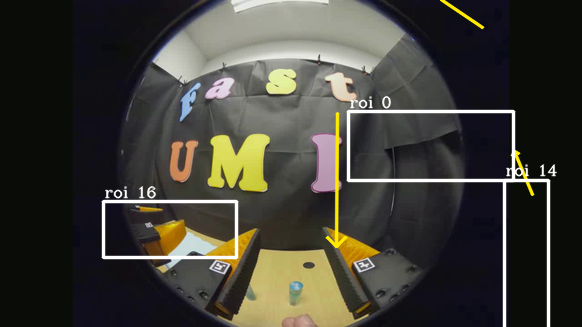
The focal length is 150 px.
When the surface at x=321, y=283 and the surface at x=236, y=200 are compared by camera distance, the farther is the surface at x=236, y=200.
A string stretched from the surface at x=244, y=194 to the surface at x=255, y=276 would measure 46.6 cm.
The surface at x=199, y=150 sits 78.0 cm from the camera.
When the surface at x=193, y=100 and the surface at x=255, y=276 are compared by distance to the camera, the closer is the surface at x=255, y=276.
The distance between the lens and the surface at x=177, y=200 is 79.3 cm.
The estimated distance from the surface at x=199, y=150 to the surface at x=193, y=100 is 49.3 cm.
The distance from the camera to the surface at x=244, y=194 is 74.0 cm.
